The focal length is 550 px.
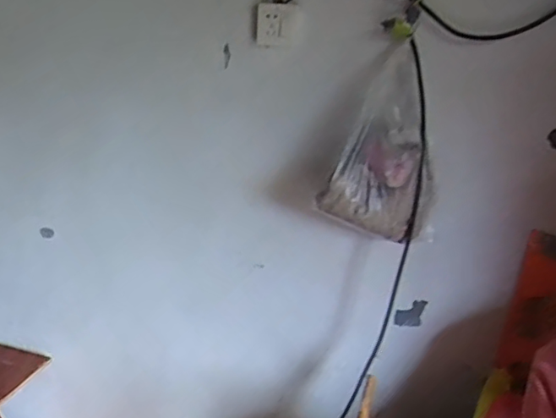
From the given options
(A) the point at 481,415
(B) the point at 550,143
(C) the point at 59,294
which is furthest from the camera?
(C) the point at 59,294

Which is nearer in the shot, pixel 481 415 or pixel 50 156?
pixel 481 415

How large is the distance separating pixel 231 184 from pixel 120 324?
0.500 metres

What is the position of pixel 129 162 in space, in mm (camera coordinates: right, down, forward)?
(-363, -113, 1356)

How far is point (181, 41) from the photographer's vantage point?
4.171ft

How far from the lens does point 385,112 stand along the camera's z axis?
1.041m

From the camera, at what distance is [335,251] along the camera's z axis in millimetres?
1198

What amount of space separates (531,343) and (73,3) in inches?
51.02

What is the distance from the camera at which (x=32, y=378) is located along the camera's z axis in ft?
5.008

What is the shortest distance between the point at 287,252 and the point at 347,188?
0.853 feet

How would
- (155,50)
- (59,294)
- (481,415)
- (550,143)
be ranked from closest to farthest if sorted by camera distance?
(550,143)
(481,415)
(155,50)
(59,294)

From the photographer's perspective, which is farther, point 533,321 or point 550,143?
point 533,321

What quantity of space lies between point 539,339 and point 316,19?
2.613 ft

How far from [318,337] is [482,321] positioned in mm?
361

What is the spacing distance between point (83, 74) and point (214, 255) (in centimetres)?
55.0

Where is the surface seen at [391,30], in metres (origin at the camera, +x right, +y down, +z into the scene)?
(0.223, -0.350, 1.085)

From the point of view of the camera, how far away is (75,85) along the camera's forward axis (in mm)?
1359

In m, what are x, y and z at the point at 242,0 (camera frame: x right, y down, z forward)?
(-0.075, -0.443, 1.177)

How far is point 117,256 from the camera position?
1.406 metres

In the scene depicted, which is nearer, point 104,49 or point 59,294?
point 104,49

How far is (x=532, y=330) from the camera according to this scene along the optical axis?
1125 millimetres

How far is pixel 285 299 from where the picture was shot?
1.279m

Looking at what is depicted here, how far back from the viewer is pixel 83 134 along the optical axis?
4.497 feet
